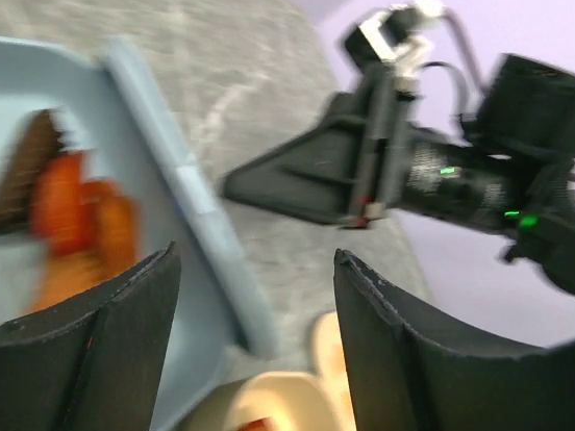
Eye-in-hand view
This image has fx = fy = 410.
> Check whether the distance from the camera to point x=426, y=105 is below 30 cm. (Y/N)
N.
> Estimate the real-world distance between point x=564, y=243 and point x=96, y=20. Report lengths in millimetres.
352 mm.
